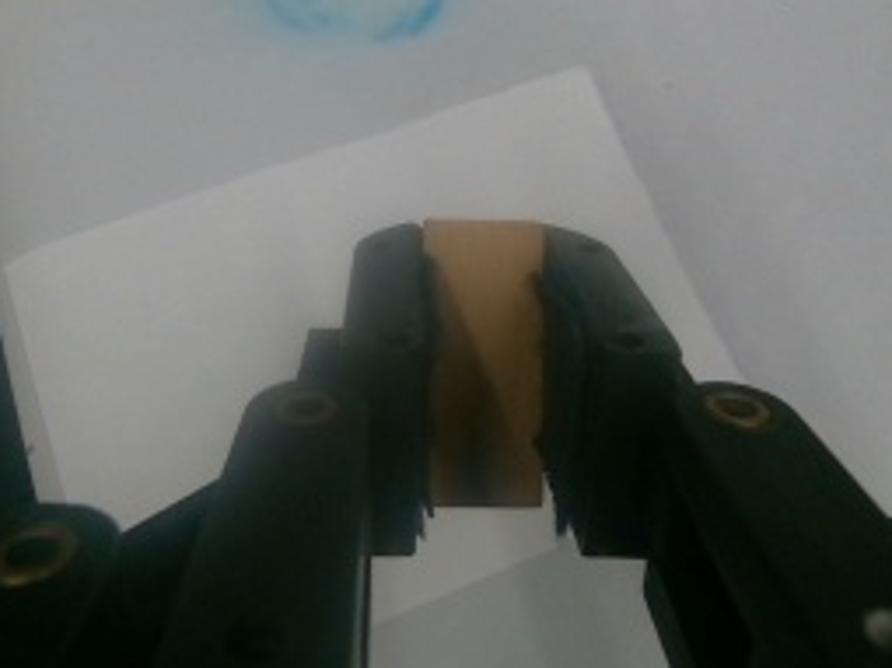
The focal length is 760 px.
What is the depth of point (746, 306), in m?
0.178
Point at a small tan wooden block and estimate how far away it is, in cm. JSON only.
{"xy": [484, 253], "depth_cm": 10.2}
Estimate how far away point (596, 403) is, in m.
0.078
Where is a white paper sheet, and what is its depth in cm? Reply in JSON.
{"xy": [173, 302], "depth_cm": 17.2}
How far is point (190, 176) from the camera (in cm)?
18.1
